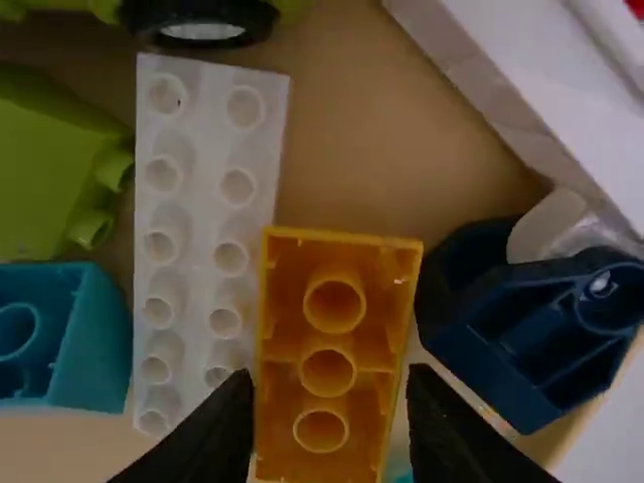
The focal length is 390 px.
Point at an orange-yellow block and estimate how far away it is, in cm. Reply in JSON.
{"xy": [283, 424], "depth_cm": 9.2}
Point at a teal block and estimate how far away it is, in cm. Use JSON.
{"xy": [92, 343], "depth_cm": 9.2}
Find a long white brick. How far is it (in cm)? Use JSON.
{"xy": [206, 222], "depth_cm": 9.3}
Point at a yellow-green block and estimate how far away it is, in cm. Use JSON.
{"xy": [45, 162], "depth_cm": 7.7}
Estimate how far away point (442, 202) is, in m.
0.098
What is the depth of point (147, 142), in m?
0.088
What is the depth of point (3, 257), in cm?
8.7
